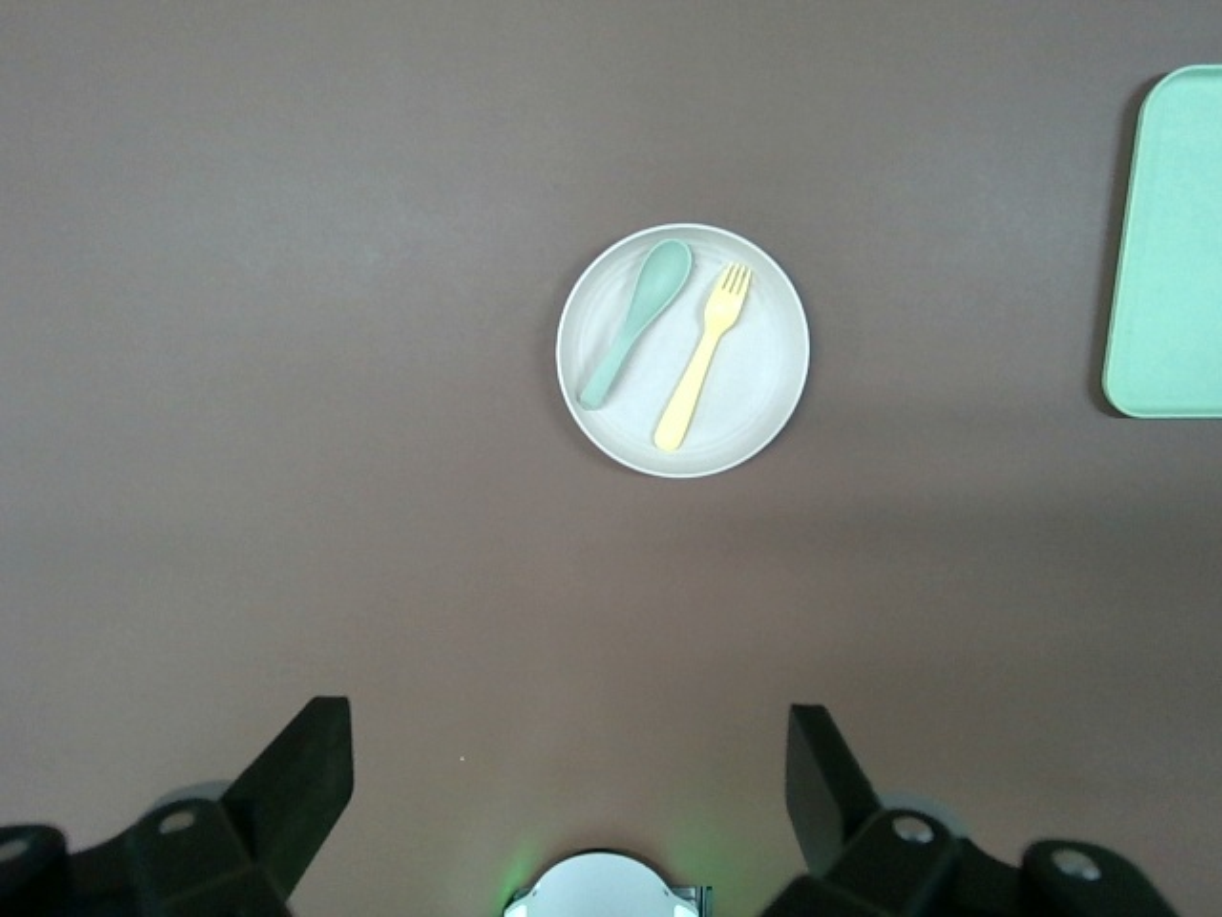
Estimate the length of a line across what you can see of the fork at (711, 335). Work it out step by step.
Actual size ~ 16.1 cm
Opposite edges: (666, 449), (741, 263)
Apparent size = sqrt((741 - 666)**2 + (449 - 263)**2) = 201 px
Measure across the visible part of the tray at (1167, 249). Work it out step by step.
Actual size ~ 26.0 cm
Opposite edges: (1160, 79), (1160, 417)
Apparent size = 417 - 79 = 338 px
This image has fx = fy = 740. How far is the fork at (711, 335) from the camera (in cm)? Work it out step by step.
Depth = focal length * actual size / apparent size = 740 * 16.1 / 201 = 59.3 cm
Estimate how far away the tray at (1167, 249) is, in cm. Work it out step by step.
Depth = focal length * actual size / apparent size = 740 * 26.0 / 338 = 56.9 cm
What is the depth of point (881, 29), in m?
0.558
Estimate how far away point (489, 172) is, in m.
0.581
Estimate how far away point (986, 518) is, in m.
0.634
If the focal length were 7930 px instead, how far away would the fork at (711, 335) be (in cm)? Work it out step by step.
Depth = focal length * actual size / apparent size = 7930 * 16.1 / 201 = 635.2 cm
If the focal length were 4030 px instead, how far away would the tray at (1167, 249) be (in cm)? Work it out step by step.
Depth = focal length * actual size / apparent size = 4030 * 26.0 / 338 = 310.0 cm
